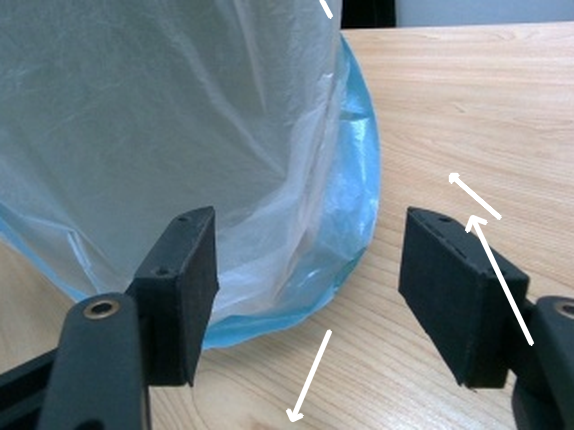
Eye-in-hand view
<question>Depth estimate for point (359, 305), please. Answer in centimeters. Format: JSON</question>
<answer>{"answer_cm": 19.7}</answer>
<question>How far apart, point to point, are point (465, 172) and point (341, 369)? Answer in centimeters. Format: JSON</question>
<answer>{"answer_cm": 15.9}</answer>
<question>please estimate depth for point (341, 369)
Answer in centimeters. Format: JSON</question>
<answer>{"answer_cm": 17.2}</answer>
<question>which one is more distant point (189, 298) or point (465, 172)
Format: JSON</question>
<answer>{"answer": "point (465, 172)"}</answer>
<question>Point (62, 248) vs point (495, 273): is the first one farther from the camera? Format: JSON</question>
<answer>{"answer": true}</answer>
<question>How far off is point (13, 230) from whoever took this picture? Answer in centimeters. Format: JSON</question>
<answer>{"answer_cm": 17.1}</answer>
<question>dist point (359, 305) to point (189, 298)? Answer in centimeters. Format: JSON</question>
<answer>{"answer_cm": 13.6}</answer>
